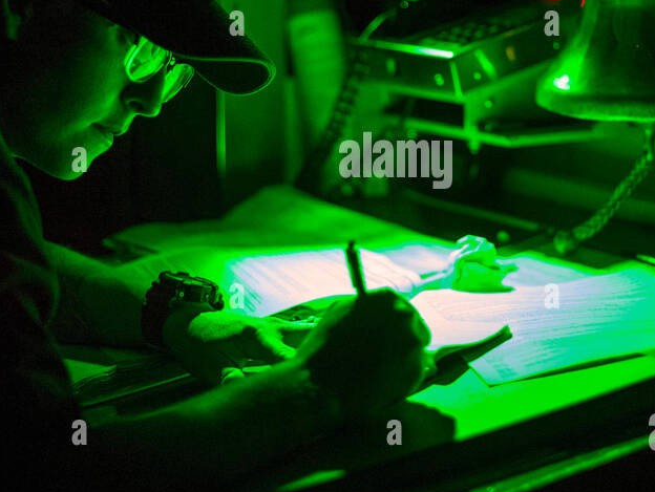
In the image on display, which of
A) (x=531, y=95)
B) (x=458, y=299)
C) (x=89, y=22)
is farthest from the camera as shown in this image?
(x=531, y=95)

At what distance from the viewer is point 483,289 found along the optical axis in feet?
5.26

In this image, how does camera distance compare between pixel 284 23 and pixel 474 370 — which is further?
pixel 284 23

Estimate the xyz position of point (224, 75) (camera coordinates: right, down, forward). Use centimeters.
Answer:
(-10, -16, 133)

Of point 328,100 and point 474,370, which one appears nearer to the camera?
point 474,370

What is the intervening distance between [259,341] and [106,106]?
0.90 ft

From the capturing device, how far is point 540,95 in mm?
1604

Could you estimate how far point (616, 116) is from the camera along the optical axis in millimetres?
1533

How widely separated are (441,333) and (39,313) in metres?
0.46

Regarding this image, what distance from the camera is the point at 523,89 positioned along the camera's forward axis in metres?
1.88

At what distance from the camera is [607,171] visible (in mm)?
2031

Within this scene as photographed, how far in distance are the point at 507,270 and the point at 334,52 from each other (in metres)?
0.61

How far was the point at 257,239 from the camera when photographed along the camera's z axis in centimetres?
188

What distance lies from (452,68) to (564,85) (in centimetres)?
28

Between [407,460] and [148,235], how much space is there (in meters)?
0.84

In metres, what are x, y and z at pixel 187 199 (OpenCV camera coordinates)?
(-0.20, -0.07, 2.01)

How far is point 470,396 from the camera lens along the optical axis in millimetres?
1282

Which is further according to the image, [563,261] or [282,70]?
[282,70]

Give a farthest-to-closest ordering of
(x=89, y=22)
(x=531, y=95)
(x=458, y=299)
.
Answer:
1. (x=531, y=95)
2. (x=458, y=299)
3. (x=89, y=22)

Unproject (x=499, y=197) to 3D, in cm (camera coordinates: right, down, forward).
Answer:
(26, -7, 211)

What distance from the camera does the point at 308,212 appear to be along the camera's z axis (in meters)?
1.98

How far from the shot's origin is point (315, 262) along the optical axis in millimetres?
1747

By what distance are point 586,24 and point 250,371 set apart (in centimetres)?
57
